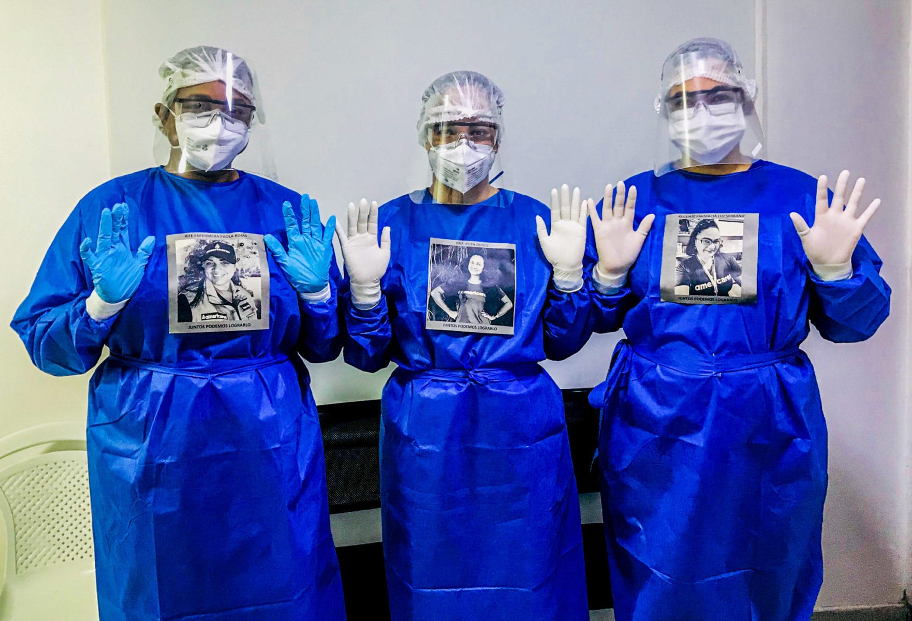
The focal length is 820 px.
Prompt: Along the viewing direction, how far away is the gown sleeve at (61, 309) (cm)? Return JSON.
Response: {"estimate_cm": 157.0}

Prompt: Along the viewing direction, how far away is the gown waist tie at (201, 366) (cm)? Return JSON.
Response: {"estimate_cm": 159.9}

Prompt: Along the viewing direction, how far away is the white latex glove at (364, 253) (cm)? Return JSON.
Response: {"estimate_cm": 171.8}

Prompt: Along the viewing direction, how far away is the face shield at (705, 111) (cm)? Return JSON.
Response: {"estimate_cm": 170.2}

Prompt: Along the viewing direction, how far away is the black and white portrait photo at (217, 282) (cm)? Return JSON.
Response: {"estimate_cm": 159.4}

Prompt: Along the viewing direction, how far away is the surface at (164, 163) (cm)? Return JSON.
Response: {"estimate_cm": 168.9}

